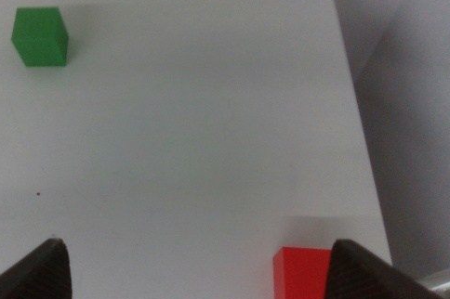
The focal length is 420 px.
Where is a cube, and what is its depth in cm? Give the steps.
Location: (39, 33)
Opposite edges: (11, 37), (68, 37)
Span in pixels = 68 - 11 = 57 px
Physical span: about 6.9 cm
Depth = focal length * physical span / span in pixels = 420 * 6.9 / 57 = 50.8 cm
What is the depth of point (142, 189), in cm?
45.6
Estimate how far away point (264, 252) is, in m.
0.428
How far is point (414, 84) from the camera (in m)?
0.664
